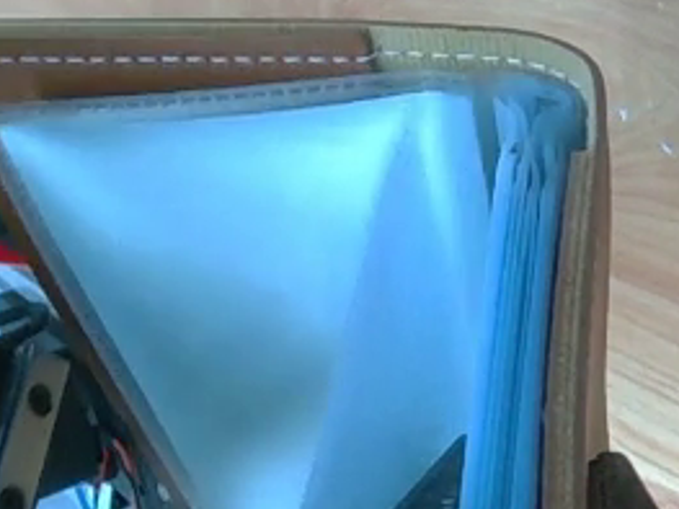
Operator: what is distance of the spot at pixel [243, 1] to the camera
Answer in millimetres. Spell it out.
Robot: three hundred eighty-four millimetres
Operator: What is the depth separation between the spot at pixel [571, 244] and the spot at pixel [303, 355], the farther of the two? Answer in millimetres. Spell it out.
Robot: sixty-seven millimetres
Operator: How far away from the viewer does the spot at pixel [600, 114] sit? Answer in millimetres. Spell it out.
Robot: one hundred seventeen millimetres
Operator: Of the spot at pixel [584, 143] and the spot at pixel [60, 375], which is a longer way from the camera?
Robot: the spot at pixel [60, 375]
